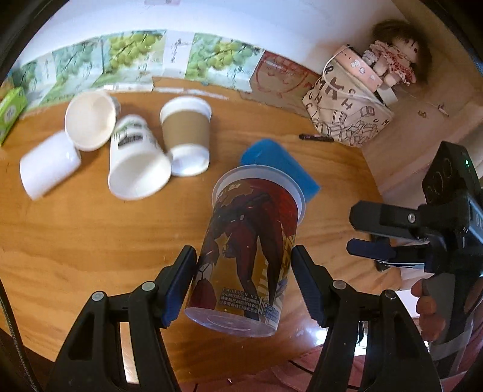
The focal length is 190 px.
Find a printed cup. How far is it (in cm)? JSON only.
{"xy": [238, 285], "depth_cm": 8.6}
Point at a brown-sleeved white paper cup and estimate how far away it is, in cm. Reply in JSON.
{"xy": [185, 117], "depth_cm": 19.7}
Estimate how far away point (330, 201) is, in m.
0.312
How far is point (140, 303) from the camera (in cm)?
6.1
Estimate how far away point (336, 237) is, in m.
0.284
